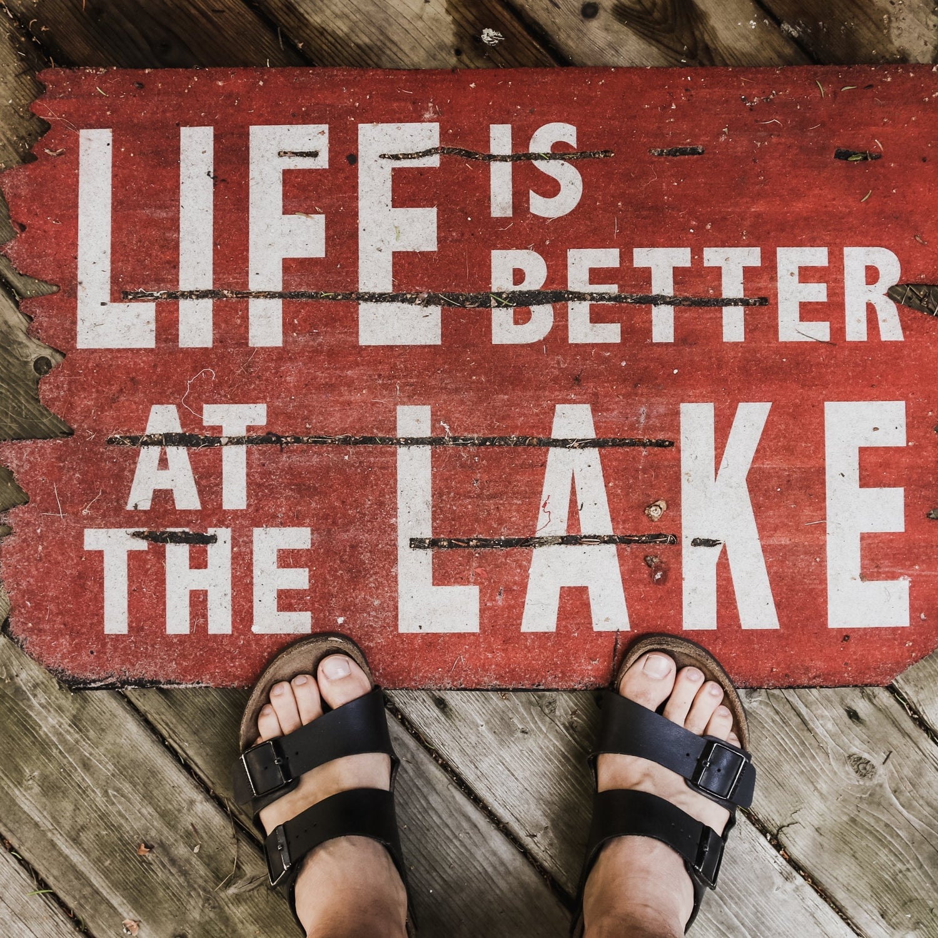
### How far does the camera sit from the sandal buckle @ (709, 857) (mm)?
around 595 millimeters

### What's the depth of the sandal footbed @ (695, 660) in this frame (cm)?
around 60.7 centimeters

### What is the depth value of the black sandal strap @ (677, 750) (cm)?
around 60.7 centimeters

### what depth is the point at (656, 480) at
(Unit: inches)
around 23.8 inches

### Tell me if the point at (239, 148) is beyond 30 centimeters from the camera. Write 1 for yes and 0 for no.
1

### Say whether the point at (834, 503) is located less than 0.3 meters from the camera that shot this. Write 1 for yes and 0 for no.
0

